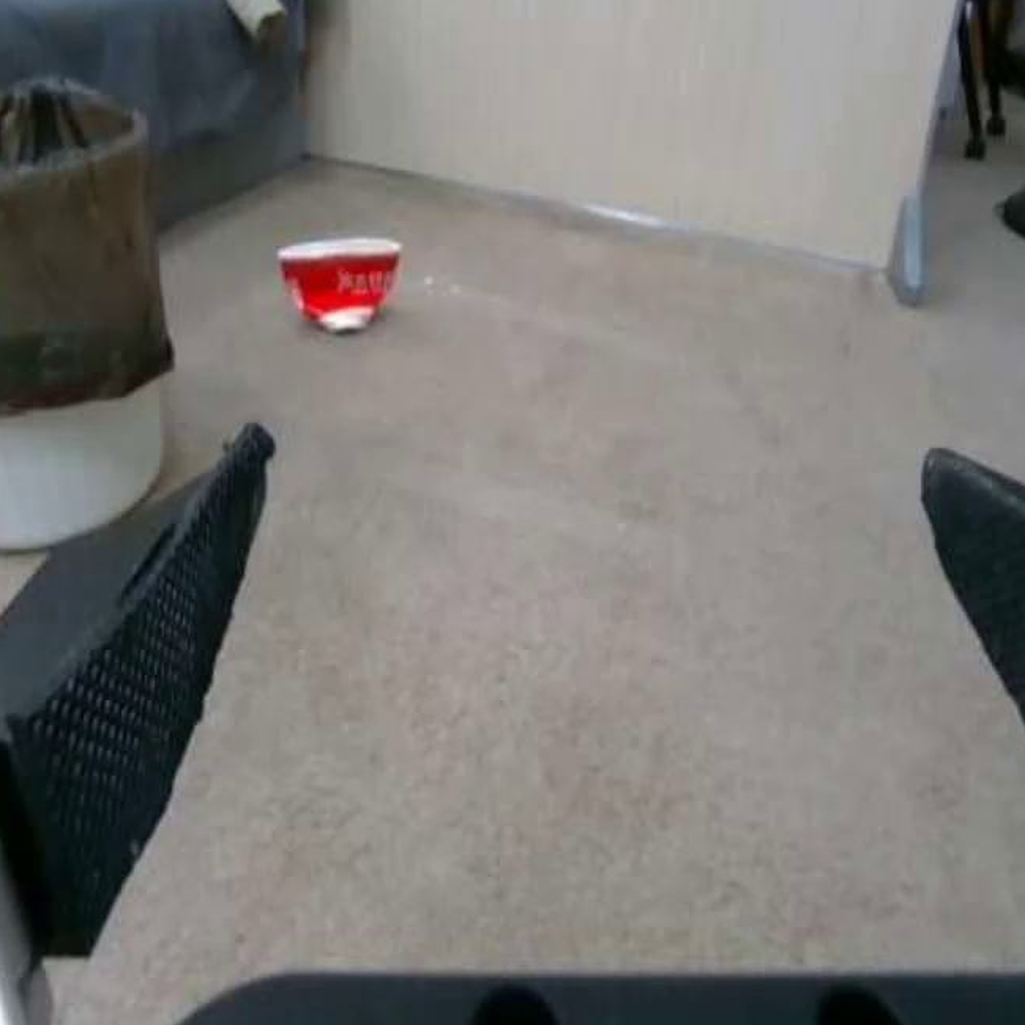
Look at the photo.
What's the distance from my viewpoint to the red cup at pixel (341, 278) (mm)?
1011 millimeters
